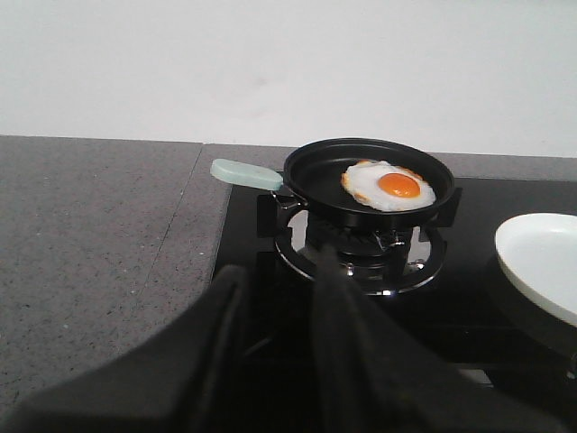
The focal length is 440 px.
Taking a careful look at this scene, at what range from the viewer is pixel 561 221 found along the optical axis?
1.651 ft

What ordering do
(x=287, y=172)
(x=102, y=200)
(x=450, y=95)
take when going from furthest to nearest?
(x=450, y=95), (x=102, y=200), (x=287, y=172)

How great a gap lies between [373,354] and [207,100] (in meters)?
0.639

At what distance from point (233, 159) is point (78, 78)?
0.838ft

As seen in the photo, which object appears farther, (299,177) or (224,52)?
(224,52)

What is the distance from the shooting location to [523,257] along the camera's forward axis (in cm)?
45.3

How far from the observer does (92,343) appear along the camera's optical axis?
0.347m

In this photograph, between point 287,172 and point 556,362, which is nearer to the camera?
point 556,362

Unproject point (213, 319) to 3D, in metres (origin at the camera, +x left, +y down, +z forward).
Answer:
(0.016, 0.025, 0.091)

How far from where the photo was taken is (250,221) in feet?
1.670

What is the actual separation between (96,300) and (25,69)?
435 mm

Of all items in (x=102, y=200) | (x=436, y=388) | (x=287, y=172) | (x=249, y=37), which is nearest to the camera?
(x=436, y=388)

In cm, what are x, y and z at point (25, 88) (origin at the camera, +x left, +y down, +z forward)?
(39.1, -16.0, 66.1)

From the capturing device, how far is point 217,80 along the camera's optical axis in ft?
2.173

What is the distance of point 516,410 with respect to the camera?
0.201ft

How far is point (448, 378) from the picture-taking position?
0.072 m

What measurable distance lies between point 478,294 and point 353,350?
1.233ft

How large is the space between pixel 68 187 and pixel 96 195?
0.147ft

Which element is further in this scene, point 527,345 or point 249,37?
point 249,37

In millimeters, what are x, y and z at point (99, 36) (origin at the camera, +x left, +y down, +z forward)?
(267, -225, 627)

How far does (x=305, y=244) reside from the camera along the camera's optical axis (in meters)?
0.453

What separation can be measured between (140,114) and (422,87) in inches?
17.09

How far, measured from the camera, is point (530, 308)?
404 mm
